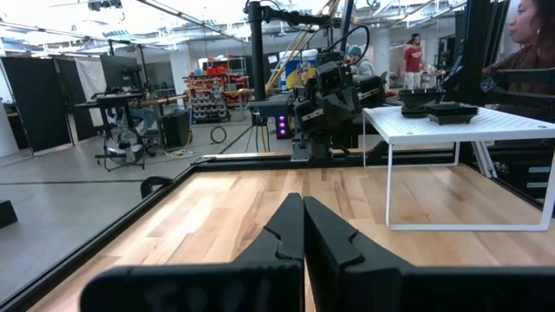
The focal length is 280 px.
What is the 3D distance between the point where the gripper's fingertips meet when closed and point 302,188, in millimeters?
403

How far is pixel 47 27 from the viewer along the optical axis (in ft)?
13.480

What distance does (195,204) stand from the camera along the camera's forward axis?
49.8 centimetres

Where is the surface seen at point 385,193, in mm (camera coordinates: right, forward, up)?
(173, 459, -58)

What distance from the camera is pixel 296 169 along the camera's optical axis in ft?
1.967

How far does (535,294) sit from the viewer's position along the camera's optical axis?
0.037m

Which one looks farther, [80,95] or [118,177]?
[80,95]

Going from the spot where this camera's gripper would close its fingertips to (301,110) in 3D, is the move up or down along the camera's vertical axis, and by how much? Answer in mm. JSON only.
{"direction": "up", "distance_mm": 121}

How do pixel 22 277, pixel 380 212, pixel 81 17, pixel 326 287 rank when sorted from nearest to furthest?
1. pixel 326 287
2. pixel 380 212
3. pixel 22 277
4. pixel 81 17

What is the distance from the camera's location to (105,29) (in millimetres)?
4146

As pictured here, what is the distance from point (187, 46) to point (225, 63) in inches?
25.48

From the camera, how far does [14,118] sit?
397.8cm

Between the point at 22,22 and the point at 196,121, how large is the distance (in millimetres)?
2831

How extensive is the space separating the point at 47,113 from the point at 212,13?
2.695 metres

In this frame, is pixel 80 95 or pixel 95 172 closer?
pixel 95 172

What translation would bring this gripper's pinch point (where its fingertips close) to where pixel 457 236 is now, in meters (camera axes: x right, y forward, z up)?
(0.208, 0.232, -0.077)

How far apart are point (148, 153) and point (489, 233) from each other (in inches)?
146.55

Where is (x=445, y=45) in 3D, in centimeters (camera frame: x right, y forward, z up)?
(204.4, 343.3, 139.6)

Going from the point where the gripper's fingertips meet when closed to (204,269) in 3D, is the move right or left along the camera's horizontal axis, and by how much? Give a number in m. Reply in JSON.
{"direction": "left", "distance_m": 0.020}

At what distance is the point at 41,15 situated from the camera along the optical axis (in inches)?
159.27

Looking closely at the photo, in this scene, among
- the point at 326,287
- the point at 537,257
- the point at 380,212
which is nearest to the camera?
the point at 326,287

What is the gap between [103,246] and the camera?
0.407 meters

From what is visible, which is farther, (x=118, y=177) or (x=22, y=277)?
(x=118, y=177)

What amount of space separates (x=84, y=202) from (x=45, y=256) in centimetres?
73.2

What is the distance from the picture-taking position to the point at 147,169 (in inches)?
119.09

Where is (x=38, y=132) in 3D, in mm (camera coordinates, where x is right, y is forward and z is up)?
(-3294, 3789, 358)

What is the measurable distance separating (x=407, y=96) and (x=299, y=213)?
0.547m
